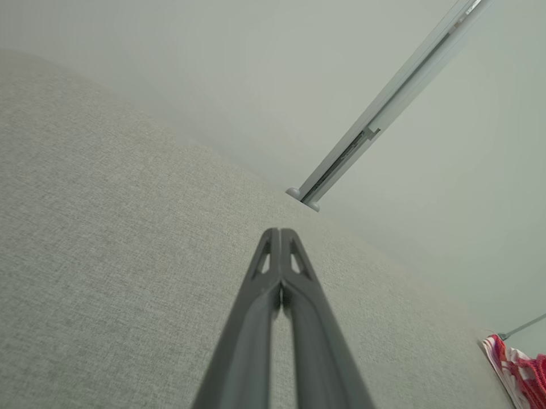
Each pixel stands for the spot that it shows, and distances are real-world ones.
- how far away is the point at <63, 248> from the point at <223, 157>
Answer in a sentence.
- Measured point to point, the point at <223, 157> and the point at <63, 248> are 27.8 centimetres apart.
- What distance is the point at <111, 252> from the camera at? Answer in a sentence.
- The photo places the point at <111, 252> at a depth of 21.2 centimetres.
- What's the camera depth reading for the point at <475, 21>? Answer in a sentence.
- The camera sees the point at <475, 21> at a depth of 57.2 centimetres.
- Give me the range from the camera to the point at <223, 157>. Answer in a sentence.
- From the lens, the point at <223, 157> is about 44.4 centimetres away.
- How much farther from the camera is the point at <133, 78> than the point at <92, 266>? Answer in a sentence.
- The front-to-back separation from the point at <92, 266> back to the point at <133, 78> is 50.1 centimetres.
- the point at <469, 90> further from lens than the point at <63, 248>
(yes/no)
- Yes.
